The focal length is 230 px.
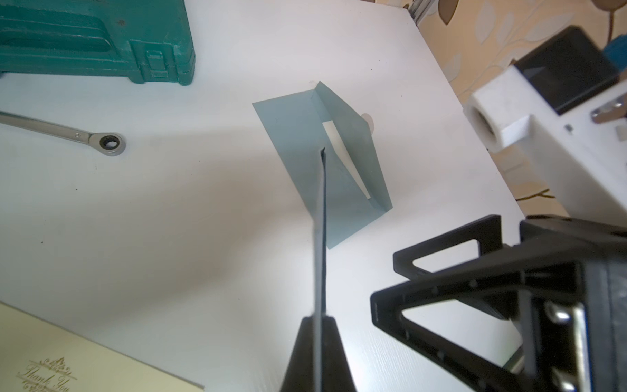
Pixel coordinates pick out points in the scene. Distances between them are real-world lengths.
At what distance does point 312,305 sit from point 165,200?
0.19 m

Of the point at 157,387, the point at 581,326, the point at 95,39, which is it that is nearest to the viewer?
the point at 581,326

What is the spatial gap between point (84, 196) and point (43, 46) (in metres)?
0.15

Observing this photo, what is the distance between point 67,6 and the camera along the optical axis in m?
0.23

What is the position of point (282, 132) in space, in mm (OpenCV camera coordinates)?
(-44, -84, 330)

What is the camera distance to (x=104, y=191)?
23.5 centimetres

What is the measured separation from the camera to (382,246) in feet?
1.05

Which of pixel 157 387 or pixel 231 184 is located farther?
pixel 231 184

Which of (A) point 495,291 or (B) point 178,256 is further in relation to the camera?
(B) point 178,256

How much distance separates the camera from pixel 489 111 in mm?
117

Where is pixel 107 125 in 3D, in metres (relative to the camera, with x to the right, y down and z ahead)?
(-0.224, -0.071, 0.257)

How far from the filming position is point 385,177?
1.212ft

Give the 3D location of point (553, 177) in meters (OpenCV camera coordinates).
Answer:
(0.126, -0.009, 0.118)

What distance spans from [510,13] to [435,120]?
27.4cm

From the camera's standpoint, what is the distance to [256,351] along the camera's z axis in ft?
0.75

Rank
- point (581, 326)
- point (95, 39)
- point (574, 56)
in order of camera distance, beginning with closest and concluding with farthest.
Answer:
point (581, 326) < point (574, 56) < point (95, 39)

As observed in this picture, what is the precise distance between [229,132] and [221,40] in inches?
6.07

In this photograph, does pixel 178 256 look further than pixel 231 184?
No

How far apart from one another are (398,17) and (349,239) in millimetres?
566

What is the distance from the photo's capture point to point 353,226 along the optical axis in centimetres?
31.5

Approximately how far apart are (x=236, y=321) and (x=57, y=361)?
5.28 inches

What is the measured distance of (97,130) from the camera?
25.3 cm

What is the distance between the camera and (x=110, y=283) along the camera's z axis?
8.34 inches
